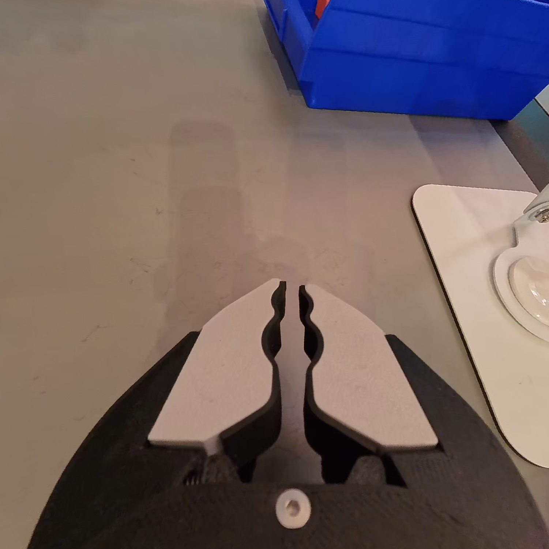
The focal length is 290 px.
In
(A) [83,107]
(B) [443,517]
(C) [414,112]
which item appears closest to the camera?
(B) [443,517]

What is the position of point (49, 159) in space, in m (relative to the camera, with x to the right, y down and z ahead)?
(-0.147, -0.074, 0.214)

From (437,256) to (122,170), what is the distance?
0.24m

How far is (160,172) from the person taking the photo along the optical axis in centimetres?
22.5

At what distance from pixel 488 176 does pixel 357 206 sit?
165 mm

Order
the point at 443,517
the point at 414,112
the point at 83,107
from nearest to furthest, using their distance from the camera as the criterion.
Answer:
1. the point at 443,517
2. the point at 83,107
3. the point at 414,112

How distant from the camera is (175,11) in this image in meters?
0.34

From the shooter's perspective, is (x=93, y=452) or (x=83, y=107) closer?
(x=93, y=452)

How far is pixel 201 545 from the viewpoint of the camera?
4.2 cm

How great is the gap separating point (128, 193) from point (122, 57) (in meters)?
0.15

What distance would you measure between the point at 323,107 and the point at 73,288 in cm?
26.5

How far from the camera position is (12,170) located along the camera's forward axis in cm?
20.4

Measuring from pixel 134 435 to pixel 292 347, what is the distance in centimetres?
11.6

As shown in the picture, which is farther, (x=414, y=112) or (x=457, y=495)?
(x=414, y=112)

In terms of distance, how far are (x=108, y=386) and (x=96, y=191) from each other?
0.13 meters

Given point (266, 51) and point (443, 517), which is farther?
point (266, 51)

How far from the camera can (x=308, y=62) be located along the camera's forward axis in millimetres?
260

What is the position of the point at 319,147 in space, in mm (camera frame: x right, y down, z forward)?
(41, -111, 272)

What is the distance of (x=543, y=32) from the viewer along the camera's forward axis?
26.6cm

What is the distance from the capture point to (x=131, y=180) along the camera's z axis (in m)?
0.22

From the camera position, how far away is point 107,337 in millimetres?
159

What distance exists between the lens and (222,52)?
1.045 feet

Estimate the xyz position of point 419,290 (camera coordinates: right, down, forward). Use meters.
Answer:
(0.107, 0.013, 0.209)
